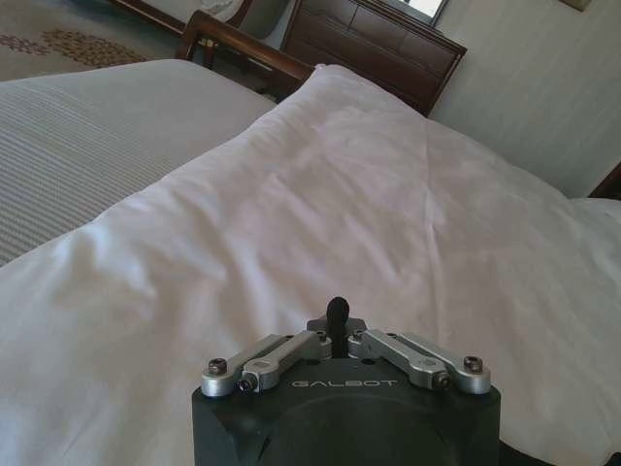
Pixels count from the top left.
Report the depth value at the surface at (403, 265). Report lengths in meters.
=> About 0.396 m.
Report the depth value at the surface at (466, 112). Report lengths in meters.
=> About 3.064 m.
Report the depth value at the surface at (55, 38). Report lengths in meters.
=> About 2.118 m.
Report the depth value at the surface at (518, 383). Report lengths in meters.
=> About 0.326 m.
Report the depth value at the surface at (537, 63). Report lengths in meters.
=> About 2.813 m.
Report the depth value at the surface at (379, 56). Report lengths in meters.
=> About 2.576 m.
